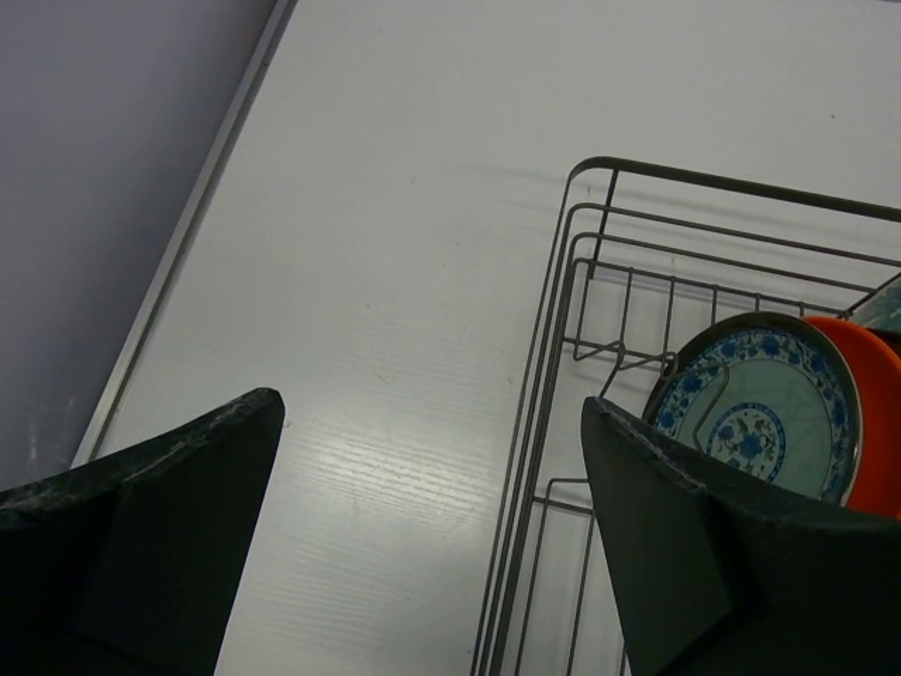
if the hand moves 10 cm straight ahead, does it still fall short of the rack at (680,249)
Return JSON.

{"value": true}

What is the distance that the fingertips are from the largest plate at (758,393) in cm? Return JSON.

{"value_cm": 23.7}

